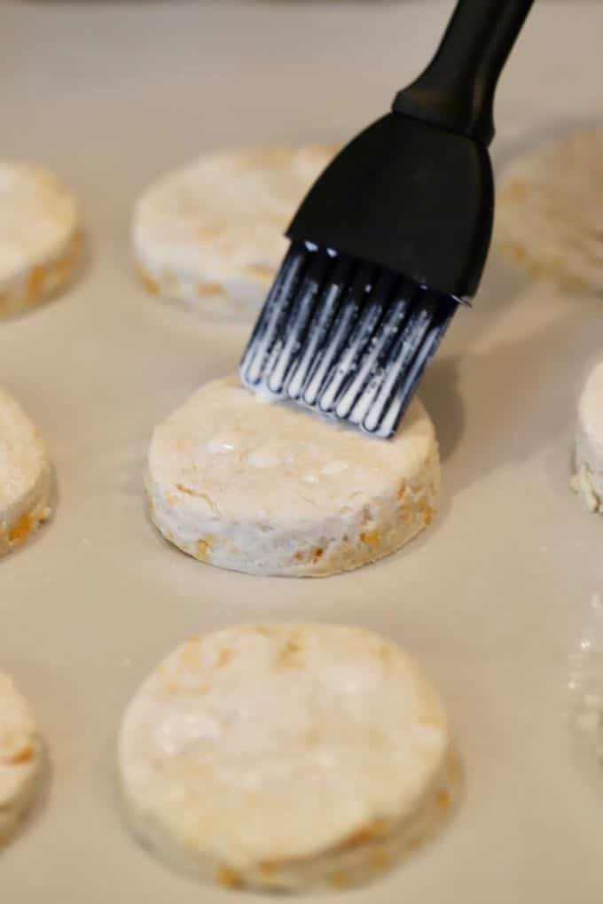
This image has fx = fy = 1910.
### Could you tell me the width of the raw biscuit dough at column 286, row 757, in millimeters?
61 millimeters

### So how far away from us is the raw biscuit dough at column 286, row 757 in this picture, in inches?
13.8 inches

